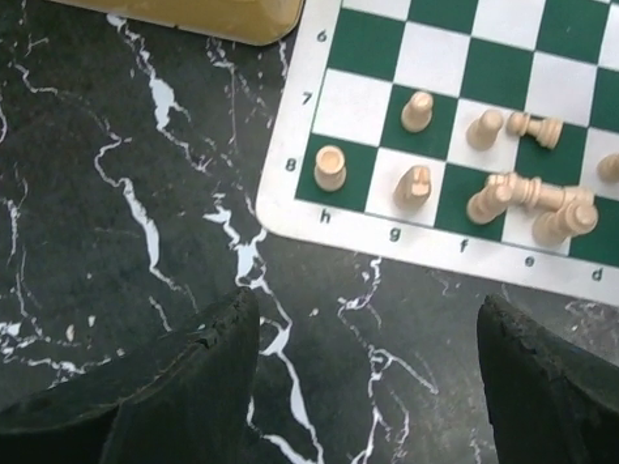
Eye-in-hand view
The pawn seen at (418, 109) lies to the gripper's right.
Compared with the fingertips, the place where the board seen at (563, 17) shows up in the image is higher.
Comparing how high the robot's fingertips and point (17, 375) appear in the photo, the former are higher.
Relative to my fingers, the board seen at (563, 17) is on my right.
